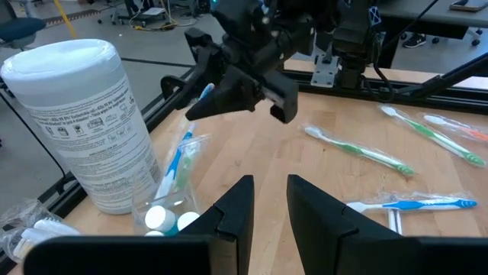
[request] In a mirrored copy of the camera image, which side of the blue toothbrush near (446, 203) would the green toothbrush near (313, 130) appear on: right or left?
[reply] Right.
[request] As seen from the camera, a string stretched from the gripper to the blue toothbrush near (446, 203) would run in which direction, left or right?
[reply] Right.
